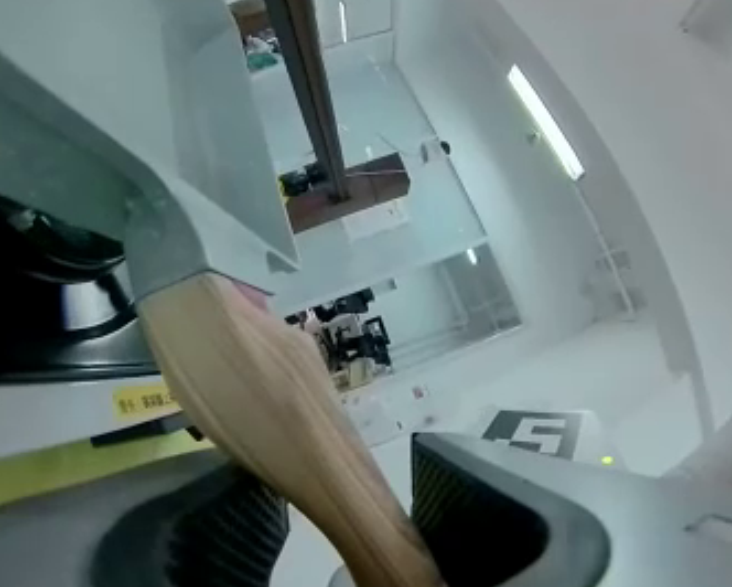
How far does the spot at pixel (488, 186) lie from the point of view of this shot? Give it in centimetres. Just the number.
326.4
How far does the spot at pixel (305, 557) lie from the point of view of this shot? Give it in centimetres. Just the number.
99.9
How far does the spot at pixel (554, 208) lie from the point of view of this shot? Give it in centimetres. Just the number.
315.1
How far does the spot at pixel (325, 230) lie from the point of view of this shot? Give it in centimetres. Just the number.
331.8
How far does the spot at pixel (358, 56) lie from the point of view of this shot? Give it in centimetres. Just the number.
345.1
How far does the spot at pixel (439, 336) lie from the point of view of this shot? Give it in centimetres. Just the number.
646.7
